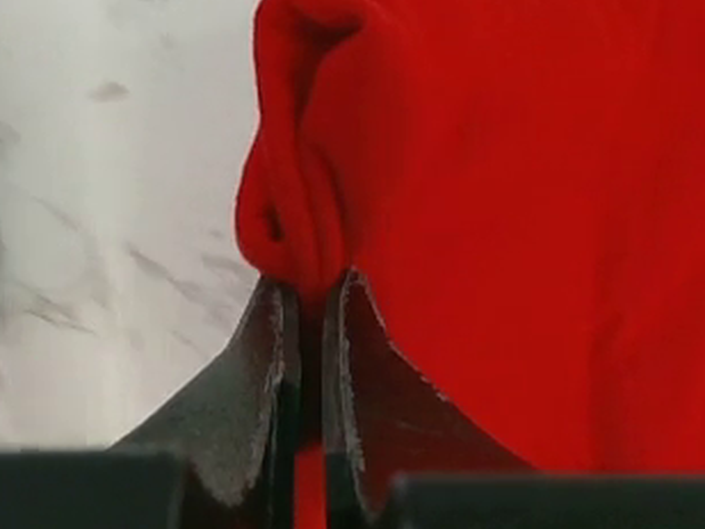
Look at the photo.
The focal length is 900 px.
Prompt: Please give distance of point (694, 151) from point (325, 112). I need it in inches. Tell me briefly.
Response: About 6.0 in, straight-line.

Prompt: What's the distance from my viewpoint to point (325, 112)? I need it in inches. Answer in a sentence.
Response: It's roughly 5.4 in from the lens.

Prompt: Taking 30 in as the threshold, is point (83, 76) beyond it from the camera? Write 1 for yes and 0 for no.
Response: 0

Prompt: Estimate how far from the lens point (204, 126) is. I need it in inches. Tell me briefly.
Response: Roughly 12.1 in from the viewpoint.

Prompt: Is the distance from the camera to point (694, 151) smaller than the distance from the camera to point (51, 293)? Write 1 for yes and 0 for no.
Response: 1

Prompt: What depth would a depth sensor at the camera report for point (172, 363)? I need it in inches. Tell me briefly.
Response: 12.5 in from the camera.

